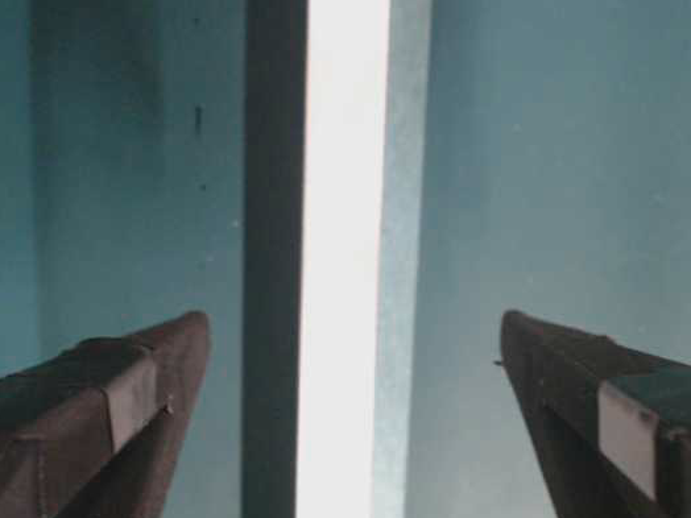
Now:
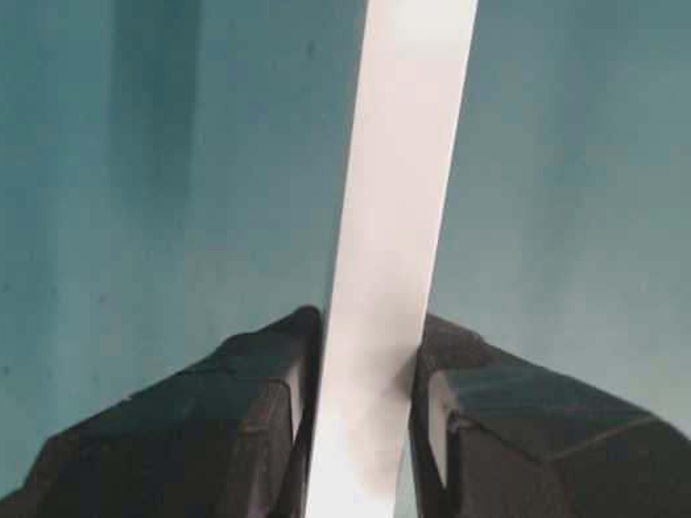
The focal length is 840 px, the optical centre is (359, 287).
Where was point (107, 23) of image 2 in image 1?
out of view
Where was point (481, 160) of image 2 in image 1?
[504, 237]
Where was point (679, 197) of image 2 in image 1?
out of view
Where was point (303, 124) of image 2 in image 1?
[186, 218]
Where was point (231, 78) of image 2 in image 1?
[49, 156]
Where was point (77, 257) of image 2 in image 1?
out of view
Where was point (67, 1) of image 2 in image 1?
out of view
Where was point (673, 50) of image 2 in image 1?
out of view
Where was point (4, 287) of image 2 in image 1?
out of view
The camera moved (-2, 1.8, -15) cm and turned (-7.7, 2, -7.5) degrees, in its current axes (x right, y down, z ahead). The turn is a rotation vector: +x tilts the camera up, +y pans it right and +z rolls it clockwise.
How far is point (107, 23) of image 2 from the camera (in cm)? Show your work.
Match in image 1: out of view, so can't triangulate
Estimated depth ≈ 32.4 cm
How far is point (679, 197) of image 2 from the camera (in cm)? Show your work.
Match in image 1: out of view, so can't triangulate
Estimated depth ≈ 35.2 cm
